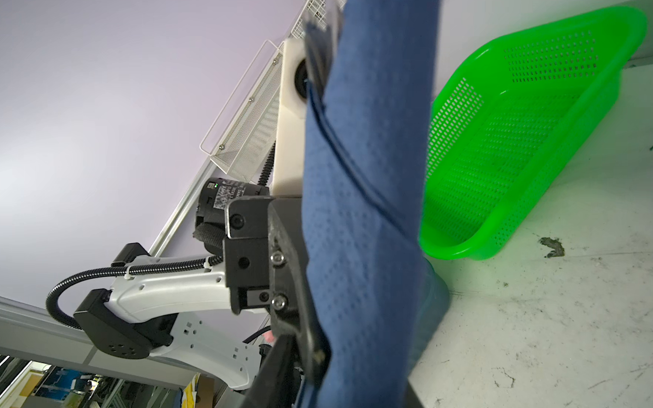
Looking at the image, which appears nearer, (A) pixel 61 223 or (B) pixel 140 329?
(B) pixel 140 329

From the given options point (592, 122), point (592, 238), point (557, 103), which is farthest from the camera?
point (557, 103)

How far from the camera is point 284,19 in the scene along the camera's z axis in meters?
0.656

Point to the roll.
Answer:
(360, 219)

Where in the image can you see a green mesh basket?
(515, 142)

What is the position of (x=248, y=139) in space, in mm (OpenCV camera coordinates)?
(-173, -133, 551)

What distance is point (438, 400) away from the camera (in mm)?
340

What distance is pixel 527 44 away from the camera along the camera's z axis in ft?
1.342

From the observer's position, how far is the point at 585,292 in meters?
0.281

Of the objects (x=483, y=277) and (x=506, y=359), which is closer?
(x=506, y=359)

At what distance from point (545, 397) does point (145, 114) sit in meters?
0.851

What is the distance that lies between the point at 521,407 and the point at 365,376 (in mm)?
353

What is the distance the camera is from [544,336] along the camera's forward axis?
0.289 m

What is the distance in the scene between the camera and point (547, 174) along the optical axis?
13.09 inches

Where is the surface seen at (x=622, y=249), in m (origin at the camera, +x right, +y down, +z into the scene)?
(0.328, 0.047, 0.273)

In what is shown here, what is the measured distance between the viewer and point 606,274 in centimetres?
27.4

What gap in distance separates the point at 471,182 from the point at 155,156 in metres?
0.723

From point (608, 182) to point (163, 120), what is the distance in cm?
83.5

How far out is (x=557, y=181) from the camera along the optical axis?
0.356 m
